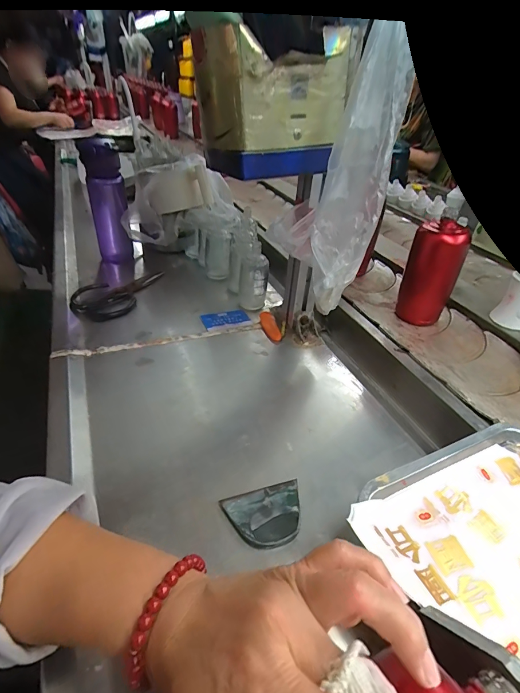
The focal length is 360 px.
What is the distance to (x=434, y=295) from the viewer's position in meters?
0.618

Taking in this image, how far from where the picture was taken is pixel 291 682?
140mm

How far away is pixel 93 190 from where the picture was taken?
28.19 inches

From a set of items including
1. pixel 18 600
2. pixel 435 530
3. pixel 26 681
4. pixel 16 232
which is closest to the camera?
pixel 18 600

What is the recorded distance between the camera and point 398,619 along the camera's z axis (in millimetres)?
155

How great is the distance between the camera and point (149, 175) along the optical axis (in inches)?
29.59

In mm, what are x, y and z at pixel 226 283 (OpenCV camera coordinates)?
(-71, -135, 775)

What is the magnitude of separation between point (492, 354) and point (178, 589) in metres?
0.591

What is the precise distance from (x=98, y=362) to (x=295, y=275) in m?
0.330

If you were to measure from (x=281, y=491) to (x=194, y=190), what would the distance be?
659mm

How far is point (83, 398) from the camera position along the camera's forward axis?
1.620 feet

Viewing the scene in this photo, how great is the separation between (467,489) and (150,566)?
302 mm

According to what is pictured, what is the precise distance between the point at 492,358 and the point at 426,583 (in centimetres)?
43.1

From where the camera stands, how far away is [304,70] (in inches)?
14.99

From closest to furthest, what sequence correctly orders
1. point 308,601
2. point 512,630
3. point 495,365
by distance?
1. point 308,601
2. point 512,630
3. point 495,365

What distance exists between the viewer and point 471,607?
0.271 meters

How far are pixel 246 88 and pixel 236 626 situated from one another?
441 mm

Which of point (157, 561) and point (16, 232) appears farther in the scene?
point (16, 232)

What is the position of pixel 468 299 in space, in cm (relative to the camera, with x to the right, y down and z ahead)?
(40.0, -8.9, 69.5)

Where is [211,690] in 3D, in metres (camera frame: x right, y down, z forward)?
(-0.020, 0.141, 0.149)

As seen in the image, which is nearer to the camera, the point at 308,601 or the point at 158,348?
the point at 308,601

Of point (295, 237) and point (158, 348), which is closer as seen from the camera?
point (295, 237)

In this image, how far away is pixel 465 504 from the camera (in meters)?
0.342
